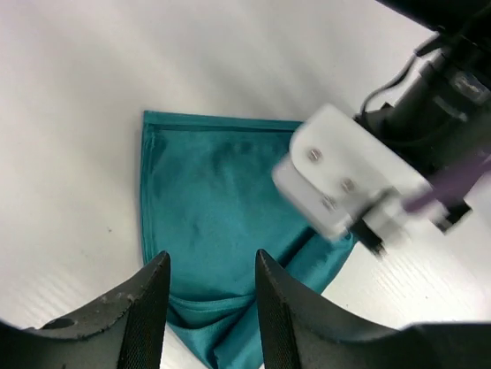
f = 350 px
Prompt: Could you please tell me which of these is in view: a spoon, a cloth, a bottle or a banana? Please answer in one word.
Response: Cloth

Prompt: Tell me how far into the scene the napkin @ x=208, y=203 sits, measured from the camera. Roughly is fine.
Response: 0.27 m.

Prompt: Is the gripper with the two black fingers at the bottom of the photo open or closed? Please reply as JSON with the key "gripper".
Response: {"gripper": "open"}

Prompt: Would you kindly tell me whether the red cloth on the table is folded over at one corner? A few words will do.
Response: The cloth is green, not red.

